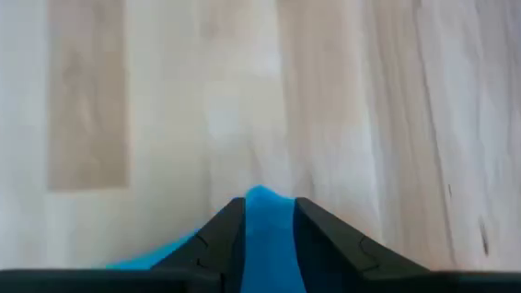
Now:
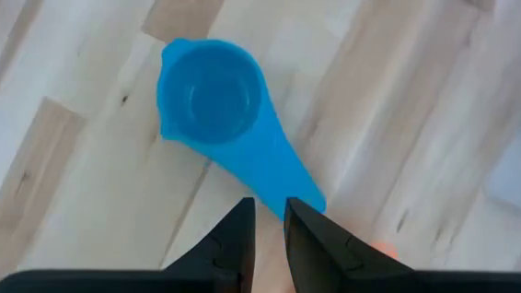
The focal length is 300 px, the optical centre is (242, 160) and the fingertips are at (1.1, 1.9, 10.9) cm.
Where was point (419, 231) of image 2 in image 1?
[516, 245]
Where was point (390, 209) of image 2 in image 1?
[460, 230]
